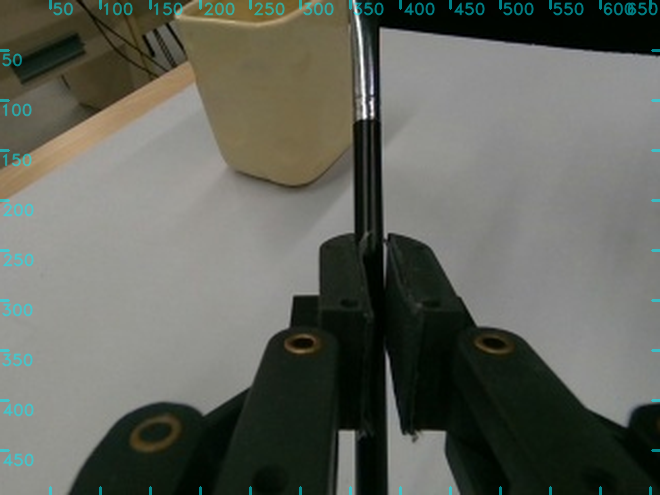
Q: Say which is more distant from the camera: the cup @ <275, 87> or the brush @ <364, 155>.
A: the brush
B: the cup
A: B: the cup
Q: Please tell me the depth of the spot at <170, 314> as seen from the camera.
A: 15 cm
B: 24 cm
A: B: 24 cm
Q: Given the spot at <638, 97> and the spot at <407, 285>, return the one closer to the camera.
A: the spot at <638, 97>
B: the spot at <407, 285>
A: B: the spot at <407, 285>
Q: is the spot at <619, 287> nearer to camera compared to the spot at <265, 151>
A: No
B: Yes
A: B: Yes
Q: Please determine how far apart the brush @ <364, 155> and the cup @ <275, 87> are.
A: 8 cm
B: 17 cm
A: B: 17 cm
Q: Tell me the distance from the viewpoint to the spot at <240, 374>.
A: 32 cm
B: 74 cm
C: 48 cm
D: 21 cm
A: D: 21 cm
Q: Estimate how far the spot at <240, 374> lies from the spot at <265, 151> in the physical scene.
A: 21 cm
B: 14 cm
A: B: 14 cm
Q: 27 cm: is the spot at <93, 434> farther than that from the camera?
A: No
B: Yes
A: A: No
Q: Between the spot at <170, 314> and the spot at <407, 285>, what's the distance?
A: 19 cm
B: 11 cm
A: A: 19 cm
